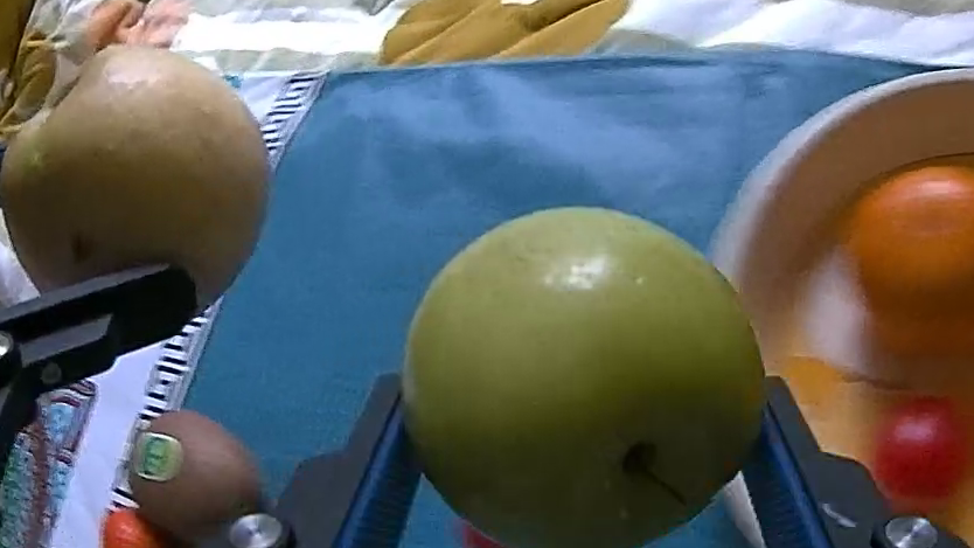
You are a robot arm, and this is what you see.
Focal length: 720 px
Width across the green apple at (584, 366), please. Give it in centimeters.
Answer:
5.0 cm.
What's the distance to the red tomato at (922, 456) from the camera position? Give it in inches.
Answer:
6.9 in.
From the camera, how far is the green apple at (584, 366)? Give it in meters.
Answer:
0.086 m.
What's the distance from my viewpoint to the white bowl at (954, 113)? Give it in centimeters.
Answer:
23.4 cm.
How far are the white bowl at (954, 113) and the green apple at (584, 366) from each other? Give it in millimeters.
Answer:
209 mm.
